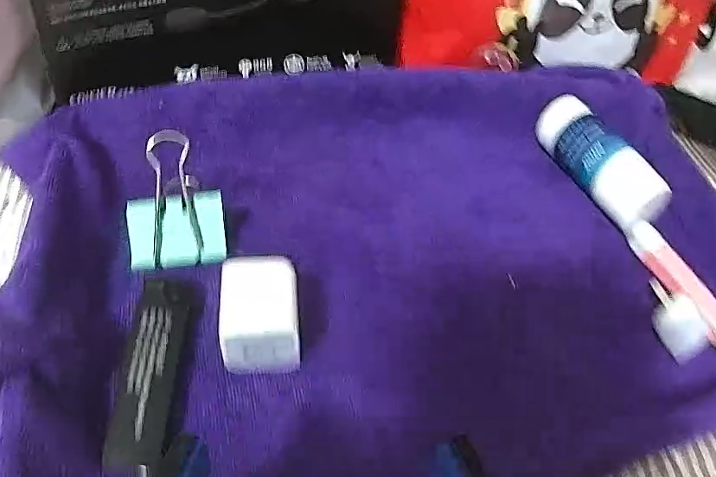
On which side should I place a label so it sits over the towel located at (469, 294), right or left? Right.
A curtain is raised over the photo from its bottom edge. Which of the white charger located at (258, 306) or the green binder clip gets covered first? The white charger.
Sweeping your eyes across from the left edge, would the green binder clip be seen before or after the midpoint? Before.
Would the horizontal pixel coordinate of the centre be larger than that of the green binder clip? Yes.
